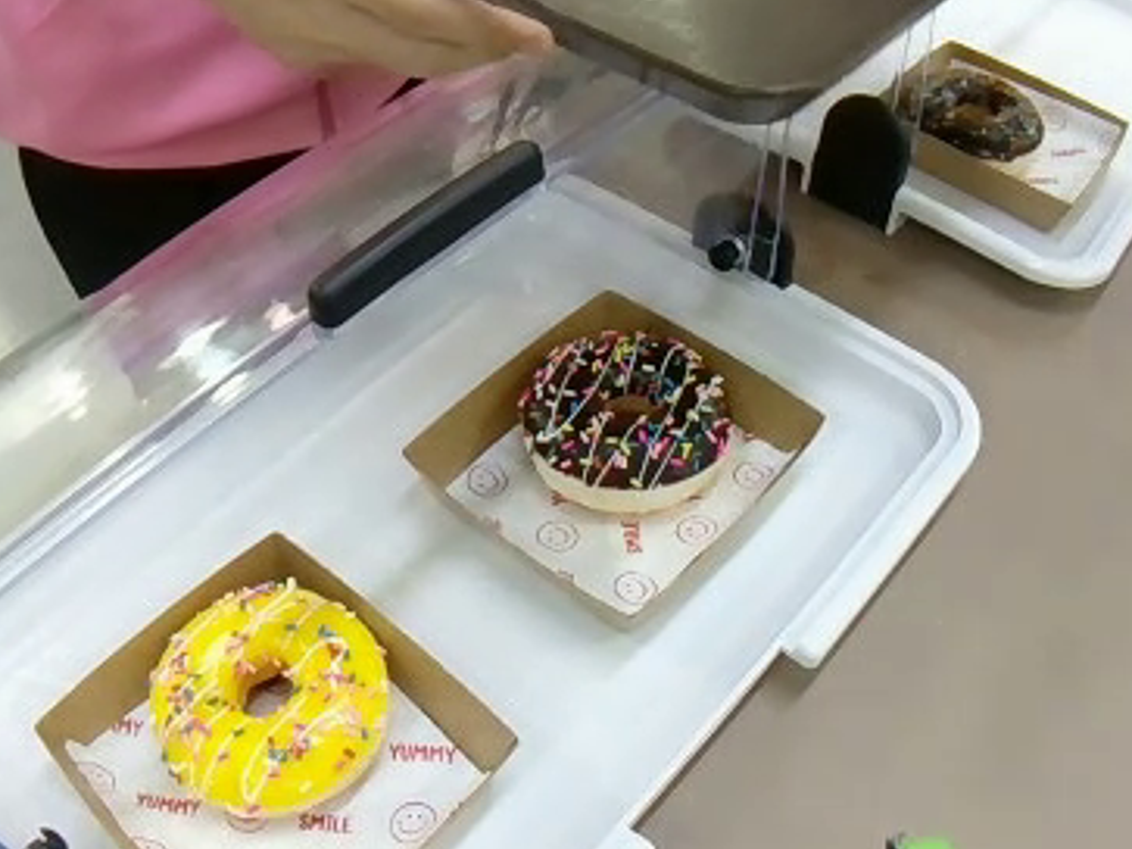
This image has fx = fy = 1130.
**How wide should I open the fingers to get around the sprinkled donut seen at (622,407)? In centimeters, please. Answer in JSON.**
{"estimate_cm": 9.1}

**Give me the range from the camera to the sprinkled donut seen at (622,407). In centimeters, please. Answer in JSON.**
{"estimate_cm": 48.7}

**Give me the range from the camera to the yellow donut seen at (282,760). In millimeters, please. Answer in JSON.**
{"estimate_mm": 401}

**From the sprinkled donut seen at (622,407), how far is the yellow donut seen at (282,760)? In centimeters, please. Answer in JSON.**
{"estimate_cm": 20.8}

